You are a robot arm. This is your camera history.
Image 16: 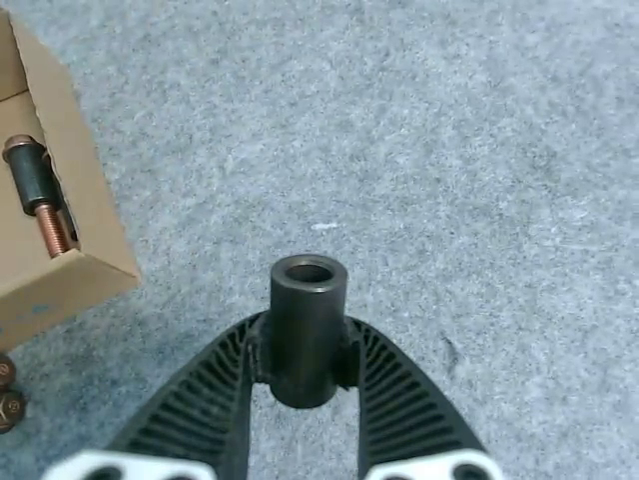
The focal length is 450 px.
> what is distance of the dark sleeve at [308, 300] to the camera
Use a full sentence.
Seen from the camera, the dark sleeve at [308, 300] lies at a depth of 4.1 in.
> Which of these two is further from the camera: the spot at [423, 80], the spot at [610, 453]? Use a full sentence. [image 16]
Looking at the spot at [423, 80] and the spot at [610, 453], the one further back is the spot at [423, 80].
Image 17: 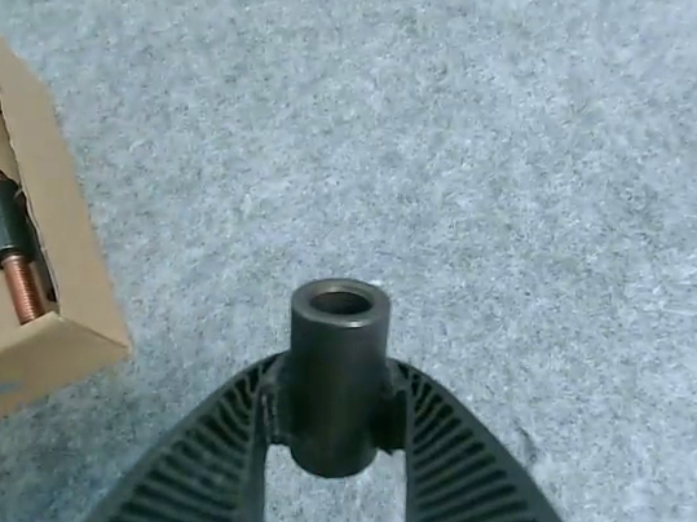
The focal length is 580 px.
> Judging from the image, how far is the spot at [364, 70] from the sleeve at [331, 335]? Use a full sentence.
The vector from the spot at [364, 70] to the sleeve at [331, 335] has a length of 7.8 in.
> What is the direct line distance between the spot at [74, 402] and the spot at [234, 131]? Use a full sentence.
The Euclidean distance from the spot at [74, 402] to the spot at [234, 131] measures 5.3 in.
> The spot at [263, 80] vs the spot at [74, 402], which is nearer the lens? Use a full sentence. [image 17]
Of the spot at [263, 80] and the spot at [74, 402], the camera is closer to the spot at [74, 402].
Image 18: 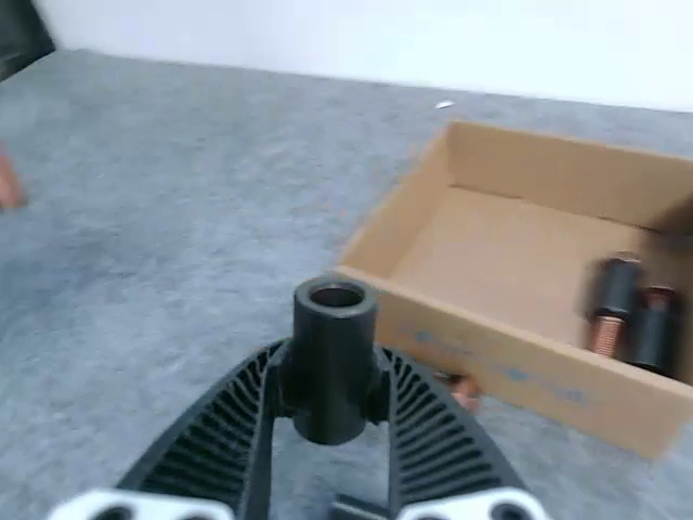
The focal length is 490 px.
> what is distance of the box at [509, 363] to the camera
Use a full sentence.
The distance from the camera to the box at [509, 363] is 8.2 in.
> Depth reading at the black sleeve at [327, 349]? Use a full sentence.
In this image, the depth of the black sleeve at [327, 349] is roughly 4.2 in.
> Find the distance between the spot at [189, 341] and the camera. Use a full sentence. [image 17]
The spot at [189, 341] appears at a camera distance of 9.4 in.
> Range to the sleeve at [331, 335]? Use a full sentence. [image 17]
The sleeve at [331, 335] lies at roughly 4.1 in from the camera.
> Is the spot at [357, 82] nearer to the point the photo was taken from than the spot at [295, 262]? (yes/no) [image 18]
no
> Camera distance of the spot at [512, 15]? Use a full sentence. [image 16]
The spot at [512, 15] appears at a camera distance of 10.0 in.
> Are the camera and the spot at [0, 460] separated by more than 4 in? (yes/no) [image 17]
yes
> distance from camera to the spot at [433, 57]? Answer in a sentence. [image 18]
The distance from the camera to the spot at [433, 57] comes out to 17.9 in.
